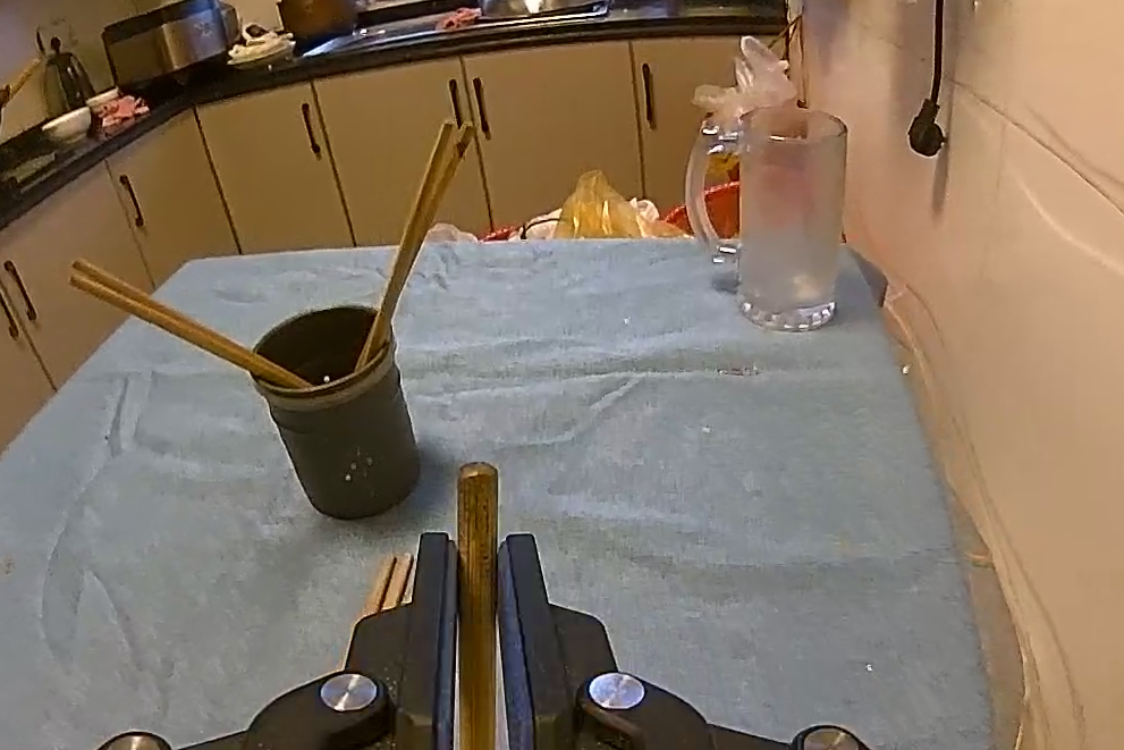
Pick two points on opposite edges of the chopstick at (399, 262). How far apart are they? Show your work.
Real size ≈ 13.3 cm
Endpoints: (356, 365), (457, 129)
Size in pixels = √((457 - 356)² + (365 - 129)²) = 257 px
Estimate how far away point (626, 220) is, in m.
0.916
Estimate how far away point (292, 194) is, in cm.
172.2
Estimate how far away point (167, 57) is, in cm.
151.1
